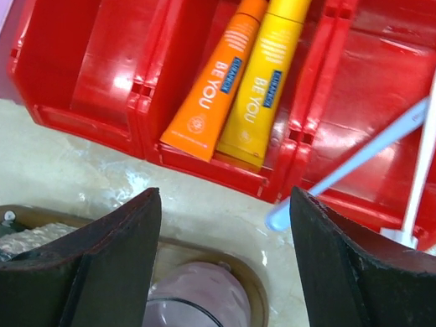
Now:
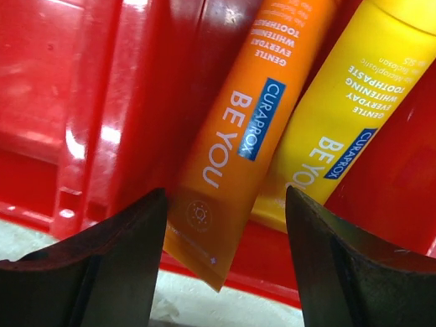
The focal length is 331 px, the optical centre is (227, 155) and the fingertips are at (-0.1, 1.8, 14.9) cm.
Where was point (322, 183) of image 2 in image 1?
[263, 111]
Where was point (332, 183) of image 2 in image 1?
[269, 111]
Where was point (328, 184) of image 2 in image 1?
[267, 112]
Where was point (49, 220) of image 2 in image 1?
[121, 133]
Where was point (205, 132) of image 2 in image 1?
[200, 81]
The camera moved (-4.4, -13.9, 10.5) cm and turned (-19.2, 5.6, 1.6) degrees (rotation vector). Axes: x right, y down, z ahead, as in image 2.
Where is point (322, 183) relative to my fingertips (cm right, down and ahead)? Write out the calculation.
Same point in image 1: (263, 111)
Lens distortion: small
Corrected for the turn = (263, 111) rotated by (19.2, -5.6, -1.6) degrees = (229, -12)
Parallax in y = -12 - 183 = -195 px
Pixels from centre = -12 - 155 = -167 px
Depth = (focal length × move down - pixels from centre × move ahead) / parallax = (331 × (-13.9) - (-167) × 10.5) / (-195) = (-4600.9 - (-1753.5)) / (-195) = -2847.4 / (-195) = 14.6 cm
Right of the camera = (x - centre x) × depth / focal length = (322 - 227) × 14.6 / 331 = 4.2 cm
Down from the camera = (y - centre y) × depth / focal length = (183 - 155) × 14.6 / 331 = 1.2 cm
From the fingertips = (right, down, depth) - fingertips = (4.2, 1.2, 14.6) - (-0.1, 1.8, 14.9) = (4.3, -0.6, -0.3) cm
If I closed now, would that point be between the fingertips? maybe
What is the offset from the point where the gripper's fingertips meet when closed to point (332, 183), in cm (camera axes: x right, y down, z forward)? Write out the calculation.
Same point in image 1: (269, 111)
Lens distortion: small
Corrected for the turn = (269, 111) rotated by (19.2, -5.6, -1.6) degrees = (236, -12)
Parallax in y = -12 - 183 = -195 px
Pixels from centre = -12 - 155 = -167 px
Depth = (focal length × move down - pixels from centre × move ahead) / parallax = (331 × (-13.9) - (-167) × 10.5) / (-195) = (-4600.9 - (-1753.5)) / (-195) = -2847.4 / (-195) = 14.6 cm
Right of the camera = (x - centre x) × depth / focal length = (332 - 227) × 14.6 / 331 = 4.6 cm
Down from the camera = (y - centre y) × depth / focal length = (183 - 155) × 14.6 / 331 = 1.2 cm
From the fingertips = (right, down, depth) - fingertips = (4.6, 1.2, 14.6) - (-0.1, 1.8, 14.9) = (4.7, -0.6, -0.3) cm
If I closed now, would that point be between the fingertips? maybe
